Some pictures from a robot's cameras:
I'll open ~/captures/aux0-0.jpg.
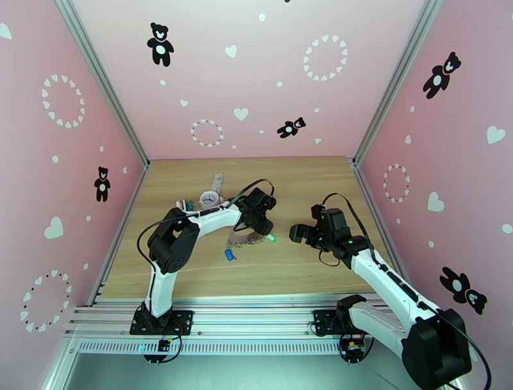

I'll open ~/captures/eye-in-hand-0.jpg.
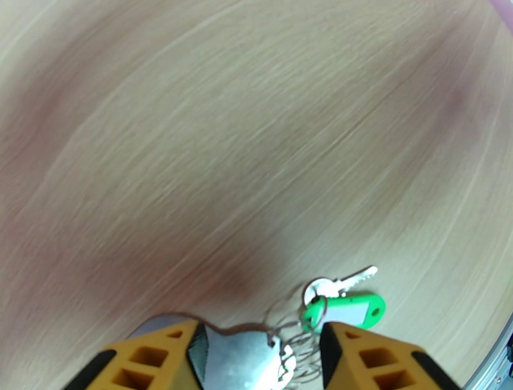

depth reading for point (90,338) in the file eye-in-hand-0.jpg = 4.1 inches
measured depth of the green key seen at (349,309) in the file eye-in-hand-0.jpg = 4.8 inches
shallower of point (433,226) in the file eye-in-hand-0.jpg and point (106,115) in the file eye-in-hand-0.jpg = point (106,115) in the file eye-in-hand-0.jpg
